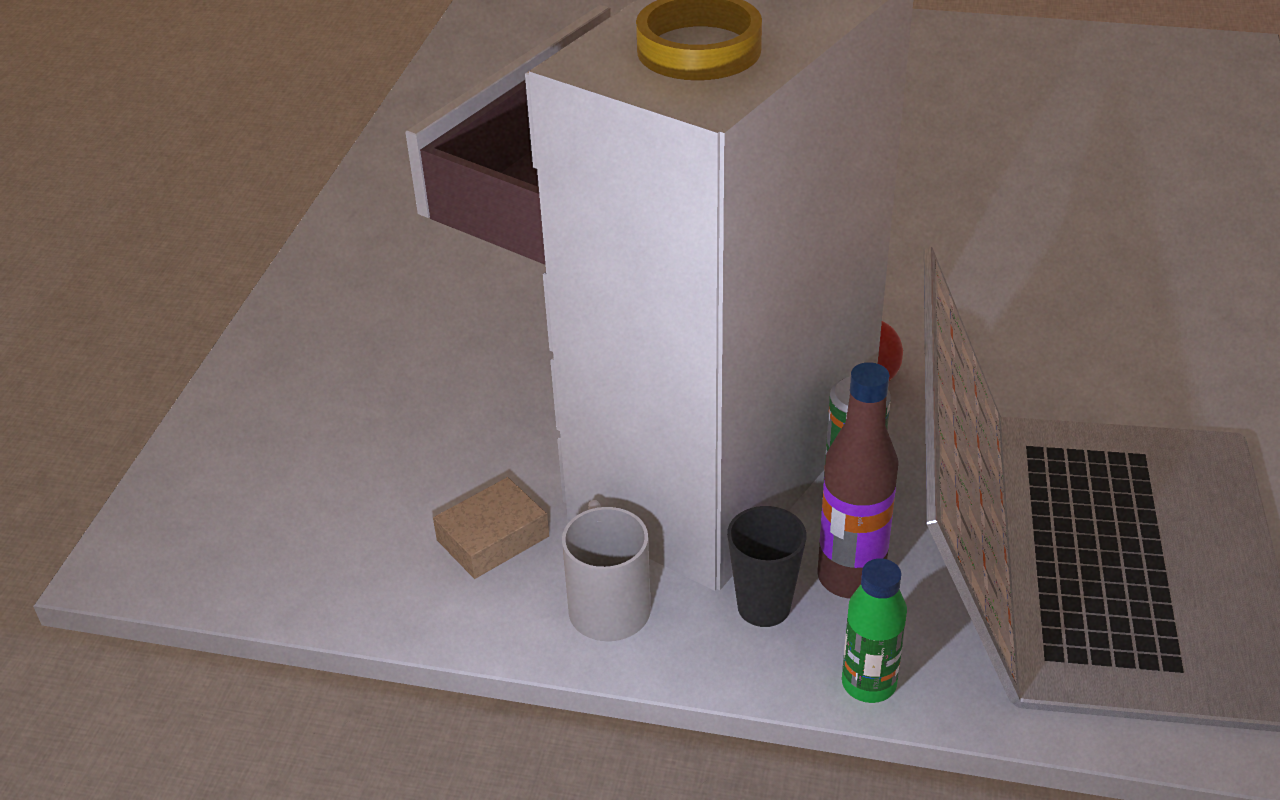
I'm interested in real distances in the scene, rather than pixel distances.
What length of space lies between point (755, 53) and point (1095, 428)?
58.0 centimetres

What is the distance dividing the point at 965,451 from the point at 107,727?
1.29 metres

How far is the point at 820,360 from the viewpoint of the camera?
4.275ft

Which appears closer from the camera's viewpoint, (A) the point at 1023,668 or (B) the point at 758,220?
(B) the point at 758,220

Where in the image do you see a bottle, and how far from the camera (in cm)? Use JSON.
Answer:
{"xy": [874, 633], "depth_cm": 114.9}

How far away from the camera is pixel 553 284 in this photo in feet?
3.92

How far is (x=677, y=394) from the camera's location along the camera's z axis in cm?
118.1

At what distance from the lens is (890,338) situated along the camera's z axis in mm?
1467

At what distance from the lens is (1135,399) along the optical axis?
1479 millimetres

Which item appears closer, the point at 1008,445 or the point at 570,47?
the point at 570,47

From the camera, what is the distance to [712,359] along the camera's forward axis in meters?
1.13

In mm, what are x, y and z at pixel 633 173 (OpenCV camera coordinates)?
(-5, -164, 1070)

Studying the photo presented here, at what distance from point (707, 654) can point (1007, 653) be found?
247 millimetres

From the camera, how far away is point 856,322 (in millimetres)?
1344

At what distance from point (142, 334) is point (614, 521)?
162.9 centimetres

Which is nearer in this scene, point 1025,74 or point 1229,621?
point 1229,621

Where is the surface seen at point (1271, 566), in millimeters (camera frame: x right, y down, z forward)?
(553, 146, 1289)

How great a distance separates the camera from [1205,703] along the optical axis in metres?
1.18
